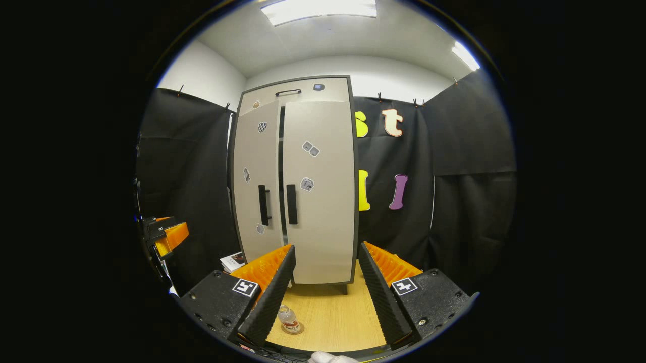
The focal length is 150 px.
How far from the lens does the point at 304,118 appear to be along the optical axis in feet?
1.620

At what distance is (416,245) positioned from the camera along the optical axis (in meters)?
1.126

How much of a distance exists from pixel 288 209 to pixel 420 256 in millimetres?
1390

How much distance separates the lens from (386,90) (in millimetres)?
993

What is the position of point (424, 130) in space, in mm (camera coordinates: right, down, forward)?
(907, -638, 1004)

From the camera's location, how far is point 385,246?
1173mm

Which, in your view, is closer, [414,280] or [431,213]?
[414,280]

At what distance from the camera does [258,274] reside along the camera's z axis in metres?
0.088

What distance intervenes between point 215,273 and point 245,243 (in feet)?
2.119

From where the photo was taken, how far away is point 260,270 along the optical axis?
0.095m

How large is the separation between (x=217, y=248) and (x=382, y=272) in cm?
123.7

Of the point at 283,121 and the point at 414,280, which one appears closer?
the point at 414,280

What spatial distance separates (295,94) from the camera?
1.770 feet

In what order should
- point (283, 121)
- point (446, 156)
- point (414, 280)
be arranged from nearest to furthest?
1. point (414, 280)
2. point (283, 121)
3. point (446, 156)

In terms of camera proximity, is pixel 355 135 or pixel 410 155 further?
pixel 410 155

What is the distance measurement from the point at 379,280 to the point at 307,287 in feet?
2.618

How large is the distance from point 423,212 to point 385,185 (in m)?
0.461

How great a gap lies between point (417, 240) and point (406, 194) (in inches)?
20.10

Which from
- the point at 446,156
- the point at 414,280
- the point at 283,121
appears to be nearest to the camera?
the point at 414,280

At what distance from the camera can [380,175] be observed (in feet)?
3.589

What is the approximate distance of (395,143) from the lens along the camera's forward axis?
3.446 ft

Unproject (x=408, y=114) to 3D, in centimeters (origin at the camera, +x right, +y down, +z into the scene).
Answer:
(75.6, -80.6, 100.3)

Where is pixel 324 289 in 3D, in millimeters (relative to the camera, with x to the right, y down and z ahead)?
(5, 582, 654)
